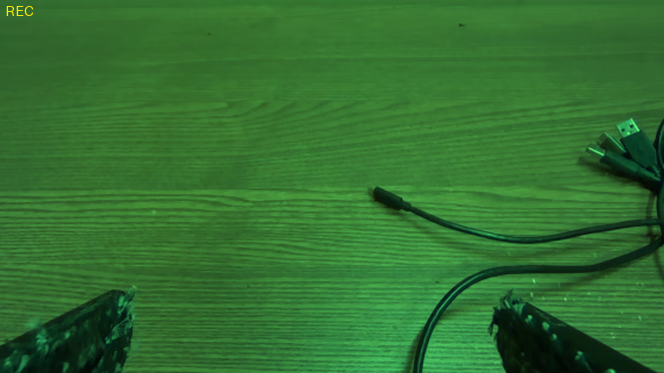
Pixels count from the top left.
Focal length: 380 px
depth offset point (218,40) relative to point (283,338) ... 25.8 cm
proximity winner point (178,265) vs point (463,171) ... Point (178,265)
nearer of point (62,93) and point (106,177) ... Point (106,177)
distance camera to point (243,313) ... 23.3 cm
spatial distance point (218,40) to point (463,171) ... 35.1 cm
